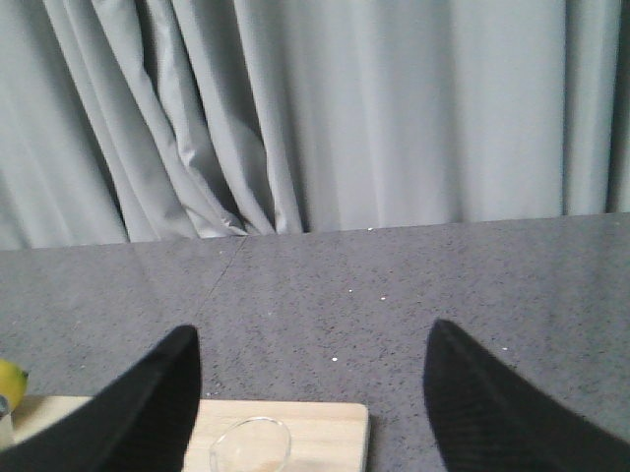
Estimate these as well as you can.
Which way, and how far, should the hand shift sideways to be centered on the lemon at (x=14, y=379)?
26.1 cm left.
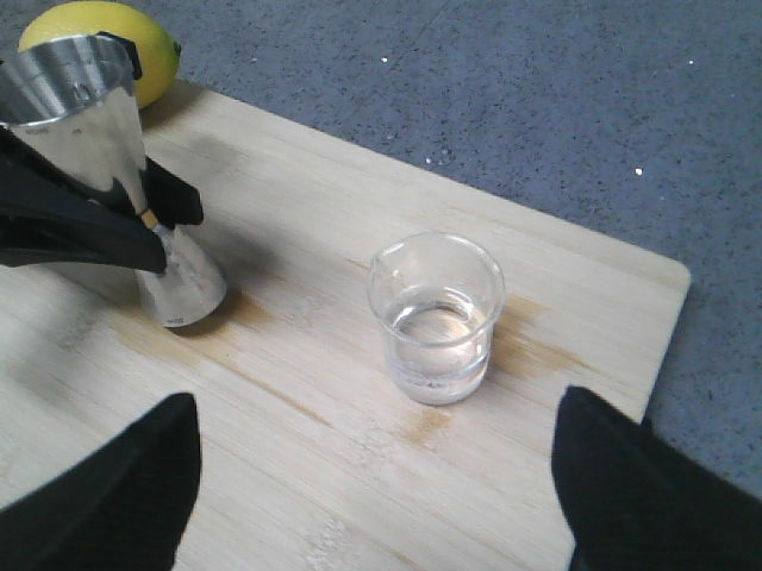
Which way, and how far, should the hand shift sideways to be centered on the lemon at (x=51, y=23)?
17.8 cm left.
